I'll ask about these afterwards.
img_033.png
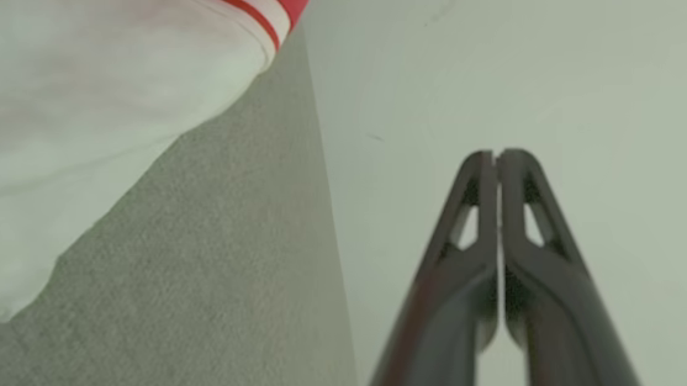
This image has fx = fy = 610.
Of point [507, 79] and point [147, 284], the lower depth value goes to point [147, 284].
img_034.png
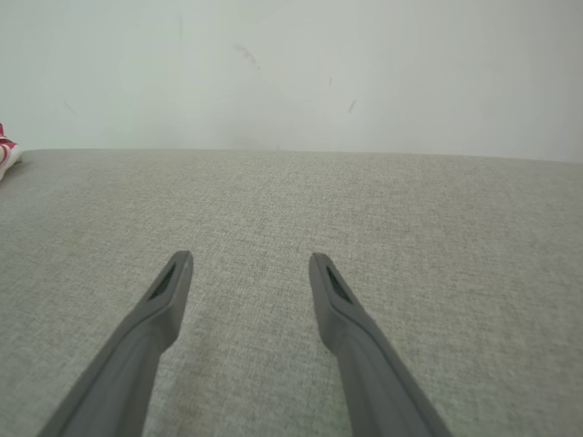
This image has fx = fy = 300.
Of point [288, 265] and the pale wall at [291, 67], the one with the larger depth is the pale wall at [291, 67].
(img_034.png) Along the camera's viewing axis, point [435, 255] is 15 cm out.
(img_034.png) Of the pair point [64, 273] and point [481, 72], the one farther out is point [481, 72].
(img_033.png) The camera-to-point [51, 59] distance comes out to 16 cm.
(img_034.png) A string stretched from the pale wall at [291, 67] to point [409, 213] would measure 34 cm.
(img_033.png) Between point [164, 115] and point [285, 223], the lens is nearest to point [164, 115].
